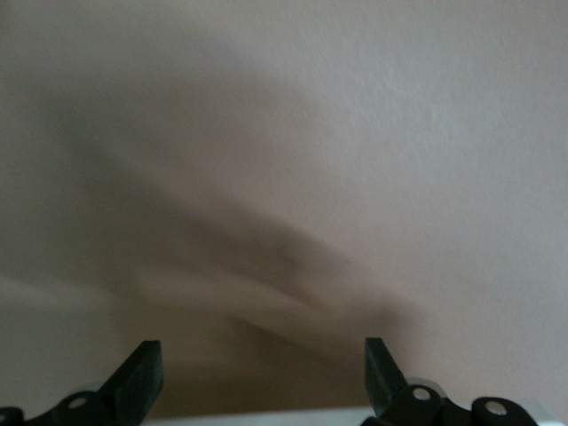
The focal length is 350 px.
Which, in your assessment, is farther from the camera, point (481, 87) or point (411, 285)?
point (411, 285)

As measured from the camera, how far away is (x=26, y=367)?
0.21 m

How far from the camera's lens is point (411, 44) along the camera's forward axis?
15.4 cm

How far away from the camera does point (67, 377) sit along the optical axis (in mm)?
213

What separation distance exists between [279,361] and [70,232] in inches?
5.55

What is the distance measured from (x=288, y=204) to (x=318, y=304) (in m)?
0.06

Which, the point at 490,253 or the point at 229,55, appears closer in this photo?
the point at 229,55

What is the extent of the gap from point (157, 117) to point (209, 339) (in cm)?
13.0

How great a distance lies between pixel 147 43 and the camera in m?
0.15

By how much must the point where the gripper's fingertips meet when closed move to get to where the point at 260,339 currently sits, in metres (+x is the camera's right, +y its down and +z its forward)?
(-0.006, 0.012, 0.044)

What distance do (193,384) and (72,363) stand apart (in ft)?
0.24

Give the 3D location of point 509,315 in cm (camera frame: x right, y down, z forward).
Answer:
(13.7, 6.0, 20.9)

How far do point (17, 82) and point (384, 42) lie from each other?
166mm

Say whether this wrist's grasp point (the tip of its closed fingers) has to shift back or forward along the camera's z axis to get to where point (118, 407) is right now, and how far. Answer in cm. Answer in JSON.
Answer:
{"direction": "back", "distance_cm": 5.2}

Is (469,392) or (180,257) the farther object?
(469,392)

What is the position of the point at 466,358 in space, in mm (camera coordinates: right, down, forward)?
(116, 92, 220)

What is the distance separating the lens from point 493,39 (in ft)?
0.51

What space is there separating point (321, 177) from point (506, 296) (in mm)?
135

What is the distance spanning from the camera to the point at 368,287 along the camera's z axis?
0.650ft

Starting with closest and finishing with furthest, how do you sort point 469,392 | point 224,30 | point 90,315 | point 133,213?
1. point 224,30
2. point 133,213
3. point 90,315
4. point 469,392

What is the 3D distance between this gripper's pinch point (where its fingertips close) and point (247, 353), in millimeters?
54

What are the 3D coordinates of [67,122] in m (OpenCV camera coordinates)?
(-0.103, -0.044, 0.160)

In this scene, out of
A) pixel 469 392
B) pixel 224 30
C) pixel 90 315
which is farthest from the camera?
pixel 469 392

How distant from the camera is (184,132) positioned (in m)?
0.16

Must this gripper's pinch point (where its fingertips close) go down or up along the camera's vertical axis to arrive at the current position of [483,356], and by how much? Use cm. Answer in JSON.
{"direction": "down", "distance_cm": 2.7}

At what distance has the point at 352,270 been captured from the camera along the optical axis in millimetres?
193

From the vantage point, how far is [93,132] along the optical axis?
0.532ft
